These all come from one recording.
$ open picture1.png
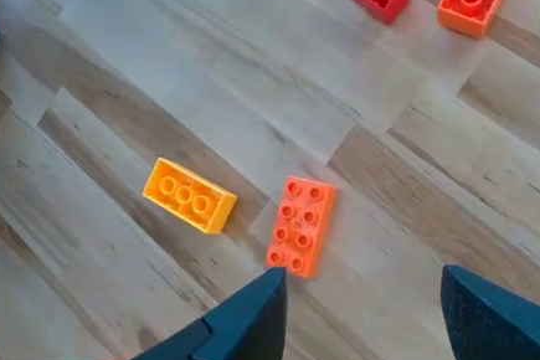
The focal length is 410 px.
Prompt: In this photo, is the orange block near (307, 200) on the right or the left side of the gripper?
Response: left

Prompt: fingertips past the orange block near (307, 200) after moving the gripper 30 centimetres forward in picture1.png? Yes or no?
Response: yes

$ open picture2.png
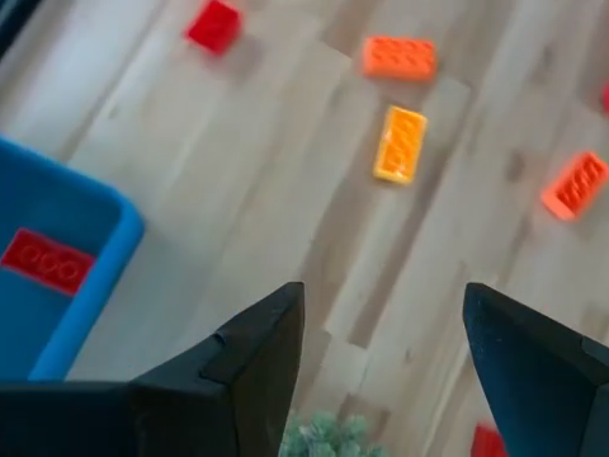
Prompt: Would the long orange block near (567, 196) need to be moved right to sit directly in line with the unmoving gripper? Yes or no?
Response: no

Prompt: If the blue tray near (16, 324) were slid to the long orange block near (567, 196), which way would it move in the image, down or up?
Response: up

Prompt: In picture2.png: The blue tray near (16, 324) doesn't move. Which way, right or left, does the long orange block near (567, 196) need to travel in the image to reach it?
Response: left

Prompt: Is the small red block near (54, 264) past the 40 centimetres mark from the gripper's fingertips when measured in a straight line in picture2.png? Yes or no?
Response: no

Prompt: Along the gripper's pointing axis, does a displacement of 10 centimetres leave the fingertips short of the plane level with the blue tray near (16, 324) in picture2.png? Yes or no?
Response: yes

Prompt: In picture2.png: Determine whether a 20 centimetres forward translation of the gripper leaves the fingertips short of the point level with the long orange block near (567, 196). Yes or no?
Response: yes

